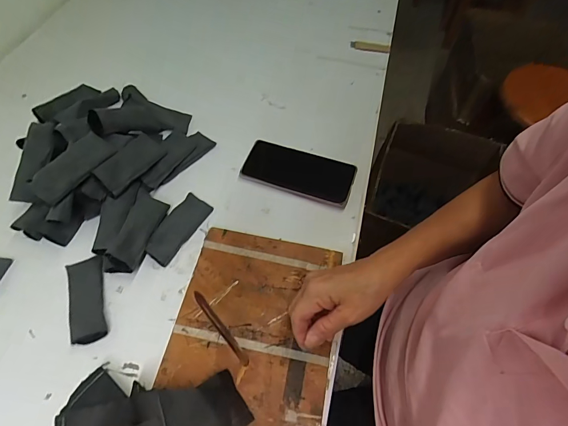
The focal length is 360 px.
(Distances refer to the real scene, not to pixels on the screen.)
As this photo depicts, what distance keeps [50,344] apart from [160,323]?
0.400 feet

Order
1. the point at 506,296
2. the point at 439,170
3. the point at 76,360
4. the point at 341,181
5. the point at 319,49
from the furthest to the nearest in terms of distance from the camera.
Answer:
1. the point at 439,170
2. the point at 319,49
3. the point at 341,181
4. the point at 76,360
5. the point at 506,296

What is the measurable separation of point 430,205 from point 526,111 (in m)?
0.353

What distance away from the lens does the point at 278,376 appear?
38.3 centimetres

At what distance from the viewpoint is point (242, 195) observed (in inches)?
20.28

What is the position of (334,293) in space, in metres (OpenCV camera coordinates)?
(0.047, 0.076, 0.339)

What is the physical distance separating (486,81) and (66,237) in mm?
1238

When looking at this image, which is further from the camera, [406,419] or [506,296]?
[406,419]

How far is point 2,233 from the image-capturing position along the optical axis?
1.524ft

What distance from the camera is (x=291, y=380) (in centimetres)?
38.1

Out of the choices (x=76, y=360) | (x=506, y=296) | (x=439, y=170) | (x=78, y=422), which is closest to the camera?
(x=506, y=296)

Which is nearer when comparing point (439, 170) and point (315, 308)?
point (315, 308)

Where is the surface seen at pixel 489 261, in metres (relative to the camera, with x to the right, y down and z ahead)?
(0.172, 0.040, 0.301)

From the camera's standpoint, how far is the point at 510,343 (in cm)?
23.9

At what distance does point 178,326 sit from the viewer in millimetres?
406

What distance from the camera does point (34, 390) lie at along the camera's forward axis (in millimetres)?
383

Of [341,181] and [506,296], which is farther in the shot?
[341,181]

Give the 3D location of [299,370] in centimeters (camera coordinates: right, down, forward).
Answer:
(1.6, 17.0, 38.6)

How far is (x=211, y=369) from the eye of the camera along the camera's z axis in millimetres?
383

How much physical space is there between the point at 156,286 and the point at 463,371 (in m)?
0.343

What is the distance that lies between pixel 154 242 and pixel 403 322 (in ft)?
1.031

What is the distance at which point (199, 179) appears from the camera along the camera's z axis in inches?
20.39

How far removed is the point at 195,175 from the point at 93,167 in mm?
133
